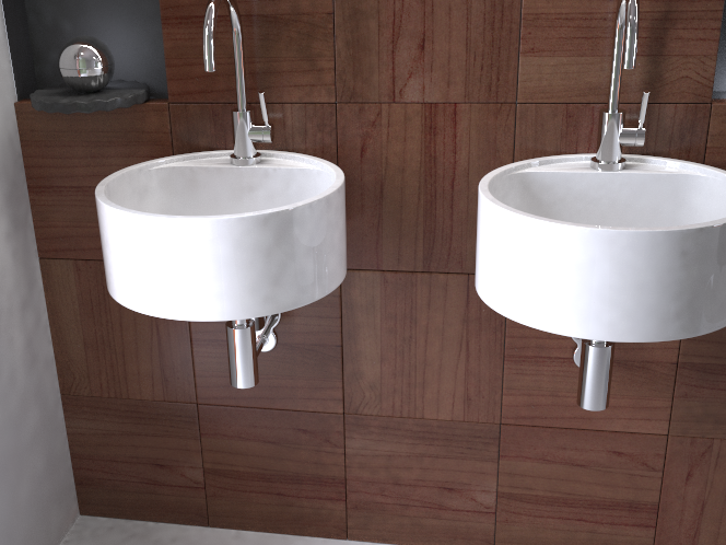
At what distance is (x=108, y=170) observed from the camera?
1865 mm

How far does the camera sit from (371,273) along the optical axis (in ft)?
6.11

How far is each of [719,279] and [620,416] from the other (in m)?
0.57

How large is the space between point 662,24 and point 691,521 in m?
0.97

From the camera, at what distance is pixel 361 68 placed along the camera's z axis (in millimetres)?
1726

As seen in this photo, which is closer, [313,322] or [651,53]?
[651,53]

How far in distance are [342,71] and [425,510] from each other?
0.92m

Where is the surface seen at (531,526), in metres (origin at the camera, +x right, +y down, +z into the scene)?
(0.35, 0.53, 2.01)

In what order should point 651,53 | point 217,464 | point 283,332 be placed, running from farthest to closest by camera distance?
point 217,464, point 283,332, point 651,53

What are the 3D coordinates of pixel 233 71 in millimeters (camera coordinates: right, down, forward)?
(-235, -362, 1760)

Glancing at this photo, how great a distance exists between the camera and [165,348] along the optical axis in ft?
6.53

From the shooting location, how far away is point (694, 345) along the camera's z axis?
1820 millimetres

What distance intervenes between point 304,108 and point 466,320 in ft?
1.65

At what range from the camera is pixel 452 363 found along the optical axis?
191cm

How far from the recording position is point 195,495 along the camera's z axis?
2116mm

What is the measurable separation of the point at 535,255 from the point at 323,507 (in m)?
0.92

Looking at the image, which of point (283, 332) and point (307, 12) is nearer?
point (307, 12)

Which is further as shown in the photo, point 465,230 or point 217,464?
point 217,464

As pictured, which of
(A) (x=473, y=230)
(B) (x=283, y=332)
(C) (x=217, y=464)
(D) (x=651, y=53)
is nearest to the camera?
(D) (x=651, y=53)

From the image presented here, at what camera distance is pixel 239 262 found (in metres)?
1.46

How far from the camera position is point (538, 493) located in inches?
78.1

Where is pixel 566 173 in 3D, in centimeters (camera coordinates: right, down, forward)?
(34, -16, 166)

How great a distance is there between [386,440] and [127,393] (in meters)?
0.56
